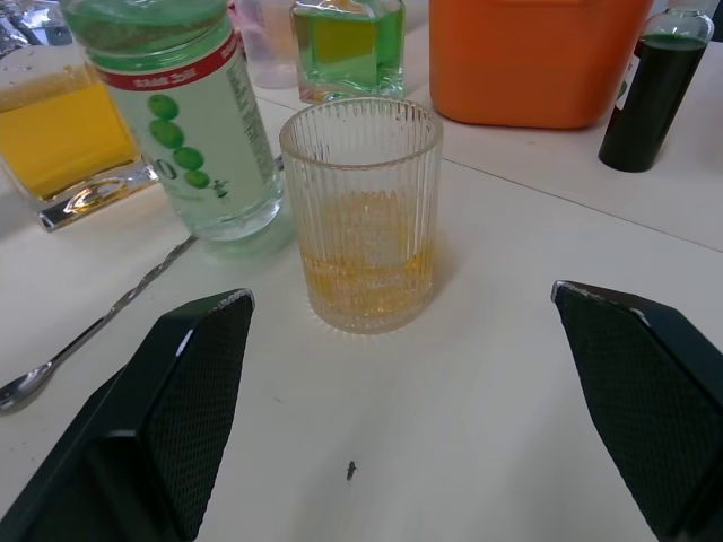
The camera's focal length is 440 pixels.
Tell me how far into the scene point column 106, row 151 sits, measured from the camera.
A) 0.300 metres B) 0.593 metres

A)

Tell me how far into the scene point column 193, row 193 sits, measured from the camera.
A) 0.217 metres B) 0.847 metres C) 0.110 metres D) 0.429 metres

A)

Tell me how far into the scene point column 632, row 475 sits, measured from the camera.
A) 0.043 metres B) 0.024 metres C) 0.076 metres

C)

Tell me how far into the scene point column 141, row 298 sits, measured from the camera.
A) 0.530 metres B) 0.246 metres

B)

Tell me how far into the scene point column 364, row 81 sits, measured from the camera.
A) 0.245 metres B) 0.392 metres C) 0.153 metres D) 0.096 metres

B)

